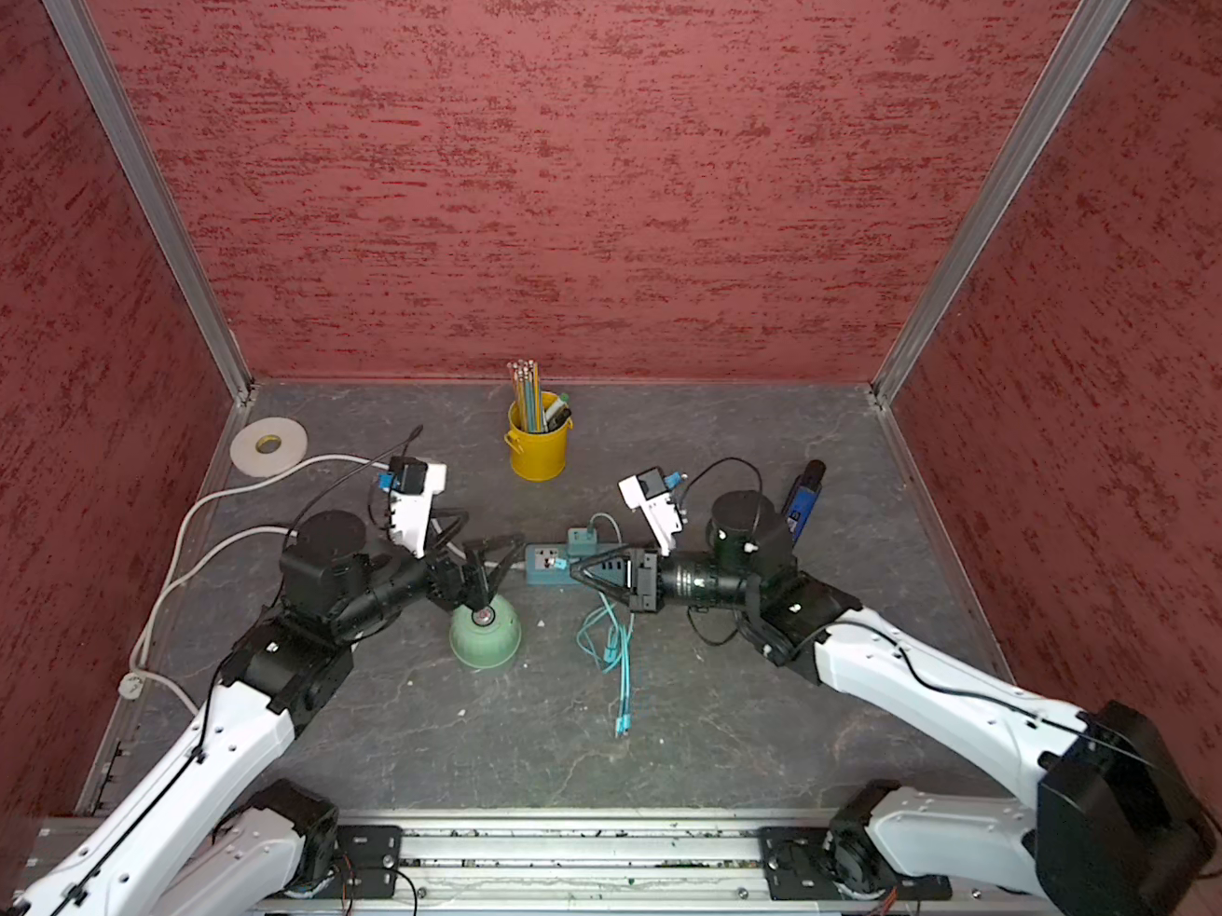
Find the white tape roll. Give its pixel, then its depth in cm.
(254, 453), 112.0 cm
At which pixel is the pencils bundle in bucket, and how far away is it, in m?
(528, 420), 1.042 m
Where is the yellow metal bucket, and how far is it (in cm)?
(539, 457), 106.1 cm
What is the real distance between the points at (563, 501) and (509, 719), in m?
0.341
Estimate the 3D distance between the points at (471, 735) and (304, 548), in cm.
42.5
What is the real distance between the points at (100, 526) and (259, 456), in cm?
28.7
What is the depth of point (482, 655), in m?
0.820
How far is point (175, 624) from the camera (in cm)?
94.9
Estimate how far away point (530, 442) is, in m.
1.031
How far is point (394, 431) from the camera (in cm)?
116.5
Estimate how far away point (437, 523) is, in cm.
103.6
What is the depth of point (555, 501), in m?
1.068
